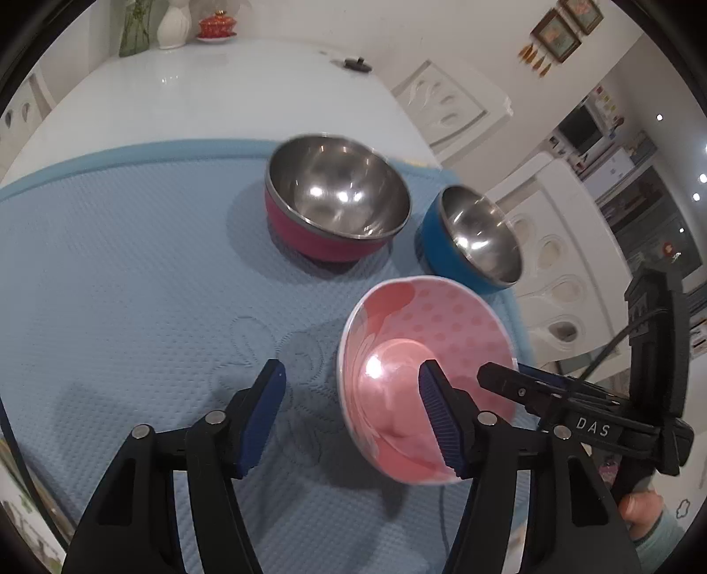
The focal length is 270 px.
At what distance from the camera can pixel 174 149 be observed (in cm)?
20.5

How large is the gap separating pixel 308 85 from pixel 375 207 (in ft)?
1.189

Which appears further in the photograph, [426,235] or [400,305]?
[426,235]

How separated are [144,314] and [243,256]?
0.287 feet

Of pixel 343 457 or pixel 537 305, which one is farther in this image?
pixel 537 305

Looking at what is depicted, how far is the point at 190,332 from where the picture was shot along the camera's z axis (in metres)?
0.155

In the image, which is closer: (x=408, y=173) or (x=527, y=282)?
(x=408, y=173)

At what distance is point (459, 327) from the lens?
185 mm

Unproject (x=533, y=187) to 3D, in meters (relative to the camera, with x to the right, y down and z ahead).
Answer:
(0.281, -0.167, 0.325)

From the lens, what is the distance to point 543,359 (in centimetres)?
32.5

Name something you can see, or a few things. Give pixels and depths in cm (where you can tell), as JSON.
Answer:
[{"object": "pink bowl", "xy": [415, 366]}, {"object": "white table", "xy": [199, 88], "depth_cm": 27.8}, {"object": "red lidded dish", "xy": [217, 26]}, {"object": "vase", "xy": [175, 22]}, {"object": "blue mat", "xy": [110, 287]}]

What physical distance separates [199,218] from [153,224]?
4.1 centimetres

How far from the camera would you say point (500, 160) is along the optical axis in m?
1.101

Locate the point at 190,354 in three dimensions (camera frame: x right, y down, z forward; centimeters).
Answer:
(-10.4, 3.8, 15.0)

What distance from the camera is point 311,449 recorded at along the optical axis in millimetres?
155

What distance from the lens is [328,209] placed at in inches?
8.56

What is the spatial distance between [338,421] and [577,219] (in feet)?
1.316

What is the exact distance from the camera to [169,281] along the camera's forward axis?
162 mm
